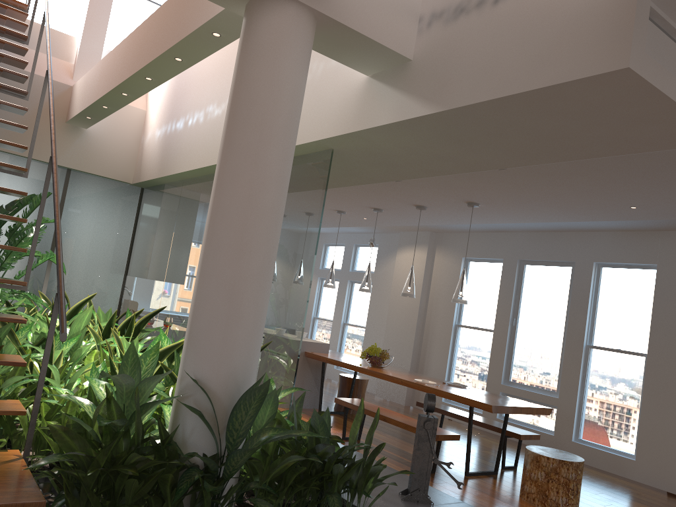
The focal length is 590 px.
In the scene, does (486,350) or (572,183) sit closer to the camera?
(572,183)

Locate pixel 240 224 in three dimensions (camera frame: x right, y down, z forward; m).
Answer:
(-0.40, -0.12, 2.42)

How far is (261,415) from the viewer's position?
2.69 meters

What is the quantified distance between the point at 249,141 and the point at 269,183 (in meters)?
0.19

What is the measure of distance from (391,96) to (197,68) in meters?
2.96

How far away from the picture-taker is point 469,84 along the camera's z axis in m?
2.57

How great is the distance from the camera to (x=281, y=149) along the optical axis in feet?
8.19

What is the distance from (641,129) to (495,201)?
298 centimetres

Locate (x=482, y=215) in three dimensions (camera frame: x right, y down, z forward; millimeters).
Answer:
(1548, -407, 6283)

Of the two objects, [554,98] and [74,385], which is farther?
[74,385]

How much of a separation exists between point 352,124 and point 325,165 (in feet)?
1.52

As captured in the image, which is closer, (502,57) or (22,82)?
(502,57)

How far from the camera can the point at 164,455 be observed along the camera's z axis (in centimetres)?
225

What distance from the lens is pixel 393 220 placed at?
296 inches

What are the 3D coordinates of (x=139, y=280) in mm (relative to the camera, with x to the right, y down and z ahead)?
(-2034, 281, 6003)

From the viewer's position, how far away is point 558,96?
2.31 m

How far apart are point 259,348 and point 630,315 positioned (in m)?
5.57

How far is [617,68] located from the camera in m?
2.02

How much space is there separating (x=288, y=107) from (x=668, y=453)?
18.7ft

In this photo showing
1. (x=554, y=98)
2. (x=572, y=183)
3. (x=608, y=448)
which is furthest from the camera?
(x=608, y=448)

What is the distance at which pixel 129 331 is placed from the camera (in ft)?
14.9

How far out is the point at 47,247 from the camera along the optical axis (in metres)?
5.94

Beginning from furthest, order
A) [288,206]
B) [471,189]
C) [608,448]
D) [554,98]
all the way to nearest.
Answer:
[608,448]
[471,189]
[288,206]
[554,98]
